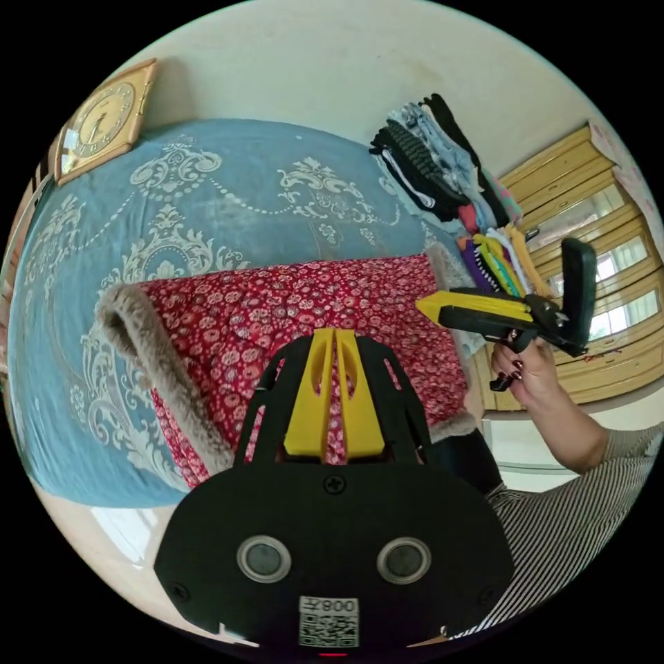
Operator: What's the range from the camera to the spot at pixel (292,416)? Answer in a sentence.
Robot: The spot at pixel (292,416) sits 2.8 inches from the camera.
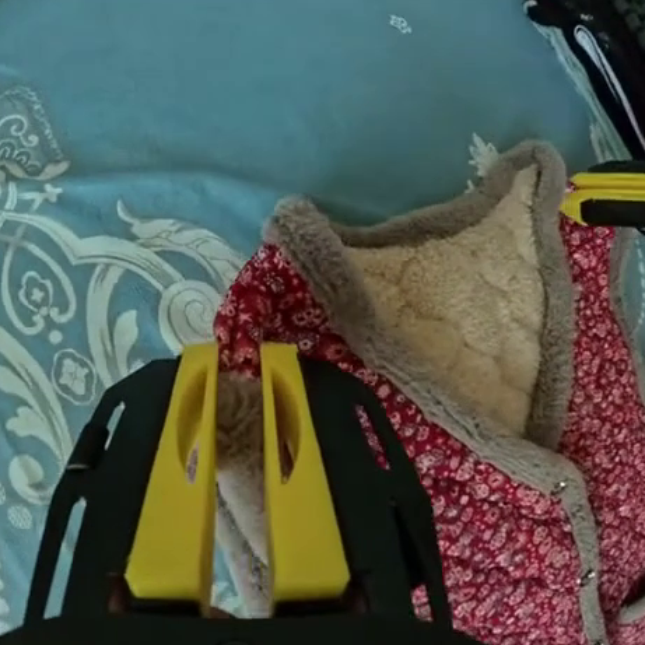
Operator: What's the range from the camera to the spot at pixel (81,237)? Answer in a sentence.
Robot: The spot at pixel (81,237) sits 9.1 inches from the camera.
